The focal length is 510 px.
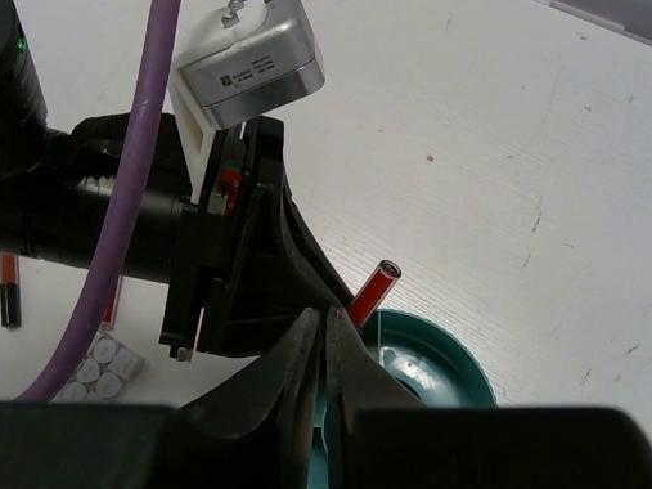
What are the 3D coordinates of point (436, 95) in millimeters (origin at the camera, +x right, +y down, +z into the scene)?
(108, -144, 492)

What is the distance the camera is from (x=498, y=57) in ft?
1.64

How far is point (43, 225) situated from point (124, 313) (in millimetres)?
260

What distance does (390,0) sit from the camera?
541 mm

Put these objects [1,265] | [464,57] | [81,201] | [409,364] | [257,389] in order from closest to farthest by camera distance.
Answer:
[257,389]
[81,201]
[409,364]
[1,265]
[464,57]

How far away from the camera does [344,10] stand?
0.54m

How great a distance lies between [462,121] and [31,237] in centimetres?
38.6

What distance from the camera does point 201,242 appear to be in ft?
0.66

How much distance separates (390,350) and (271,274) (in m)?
0.17

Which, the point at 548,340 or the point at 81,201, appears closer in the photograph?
the point at 81,201

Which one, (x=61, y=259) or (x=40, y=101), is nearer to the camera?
(x=40, y=101)

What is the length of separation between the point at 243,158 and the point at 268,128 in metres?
0.04

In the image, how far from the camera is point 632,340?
389mm

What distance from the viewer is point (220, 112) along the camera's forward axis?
17.2 centimetres

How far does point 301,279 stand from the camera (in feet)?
0.76

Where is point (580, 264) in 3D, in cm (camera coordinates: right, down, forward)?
(21.6, 1.7, 41.6)

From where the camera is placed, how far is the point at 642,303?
1.309 feet

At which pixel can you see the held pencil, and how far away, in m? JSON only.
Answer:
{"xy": [373, 288], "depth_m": 0.259}
